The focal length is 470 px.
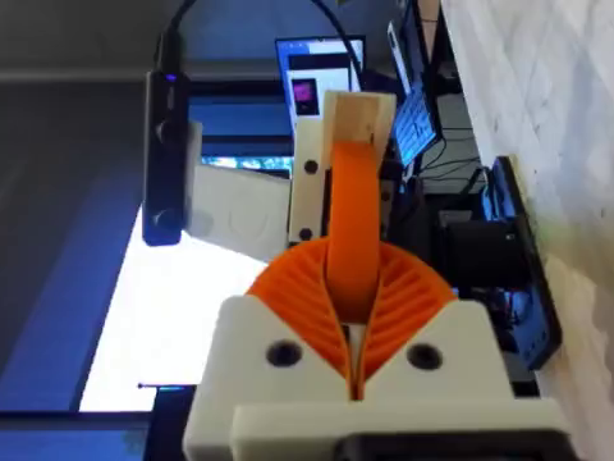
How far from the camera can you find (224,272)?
2899mm

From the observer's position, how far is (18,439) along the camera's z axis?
2.431 meters

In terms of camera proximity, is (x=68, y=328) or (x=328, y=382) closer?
(x=328, y=382)

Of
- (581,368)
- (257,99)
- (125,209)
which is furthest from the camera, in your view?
(257,99)

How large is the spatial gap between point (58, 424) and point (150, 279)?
86.1cm

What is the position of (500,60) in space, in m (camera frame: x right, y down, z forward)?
(0.213, -0.187, 0.498)

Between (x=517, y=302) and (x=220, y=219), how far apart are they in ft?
0.898

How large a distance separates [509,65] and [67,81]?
3.793 m

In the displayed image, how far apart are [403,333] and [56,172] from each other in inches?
139.86

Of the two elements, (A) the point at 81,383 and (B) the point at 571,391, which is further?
(A) the point at 81,383

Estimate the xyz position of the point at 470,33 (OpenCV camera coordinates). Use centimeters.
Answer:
(22.9, -27.6, 63.8)

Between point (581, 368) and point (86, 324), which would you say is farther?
point (86, 324)

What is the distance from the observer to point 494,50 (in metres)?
0.526

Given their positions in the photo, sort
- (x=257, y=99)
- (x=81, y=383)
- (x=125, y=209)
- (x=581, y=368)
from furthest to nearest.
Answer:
1. (x=257, y=99)
2. (x=125, y=209)
3. (x=81, y=383)
4. (x=581, y=368)

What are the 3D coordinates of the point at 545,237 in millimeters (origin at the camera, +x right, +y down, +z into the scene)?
(199, 6, 376)

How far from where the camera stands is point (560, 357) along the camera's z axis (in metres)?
0.347

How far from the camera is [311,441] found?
9.0 cm

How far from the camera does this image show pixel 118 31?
323.7 cm

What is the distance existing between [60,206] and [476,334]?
3390mm

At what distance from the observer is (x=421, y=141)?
1.156 metres

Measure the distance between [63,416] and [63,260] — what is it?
0.917 meters

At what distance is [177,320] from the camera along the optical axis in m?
2.772

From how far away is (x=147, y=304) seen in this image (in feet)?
9.237
